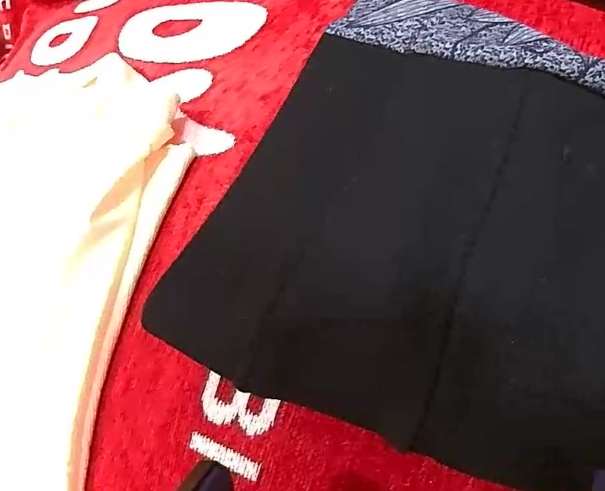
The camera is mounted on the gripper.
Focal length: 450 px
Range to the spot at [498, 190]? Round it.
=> Roughly 6 inches.
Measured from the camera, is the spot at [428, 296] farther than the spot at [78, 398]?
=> No
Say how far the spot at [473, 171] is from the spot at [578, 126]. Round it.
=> My estimate is 2 inches.
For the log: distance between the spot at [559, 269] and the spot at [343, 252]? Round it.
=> Estimated: 3 inches.
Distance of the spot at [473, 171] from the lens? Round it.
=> Estimated at 6 inches.
